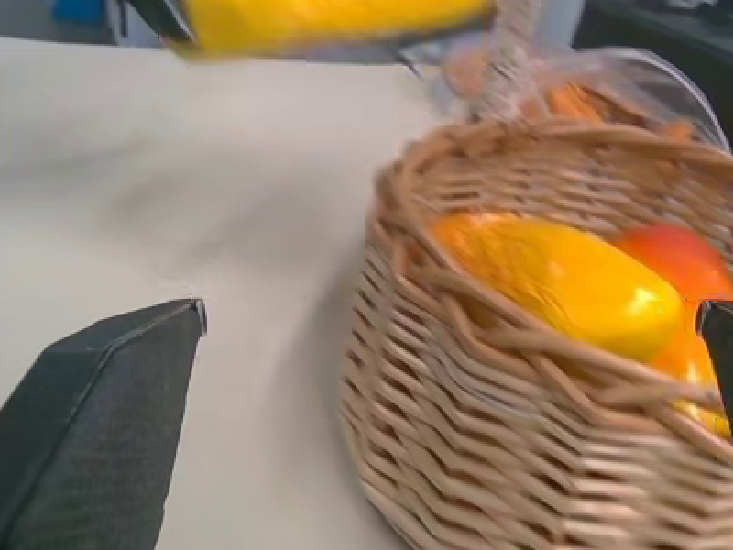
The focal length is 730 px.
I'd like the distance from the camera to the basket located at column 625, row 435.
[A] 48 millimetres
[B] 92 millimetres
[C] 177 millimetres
C
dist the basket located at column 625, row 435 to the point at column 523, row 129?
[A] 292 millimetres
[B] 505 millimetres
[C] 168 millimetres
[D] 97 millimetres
C
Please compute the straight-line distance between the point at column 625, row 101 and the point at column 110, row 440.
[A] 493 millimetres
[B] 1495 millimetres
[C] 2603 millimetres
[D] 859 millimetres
A
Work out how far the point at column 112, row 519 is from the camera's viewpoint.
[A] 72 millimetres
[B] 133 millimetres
A
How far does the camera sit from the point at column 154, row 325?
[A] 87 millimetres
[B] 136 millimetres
A
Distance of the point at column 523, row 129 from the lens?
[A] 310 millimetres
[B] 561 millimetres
A
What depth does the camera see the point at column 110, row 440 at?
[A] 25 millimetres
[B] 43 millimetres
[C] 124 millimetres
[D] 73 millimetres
D
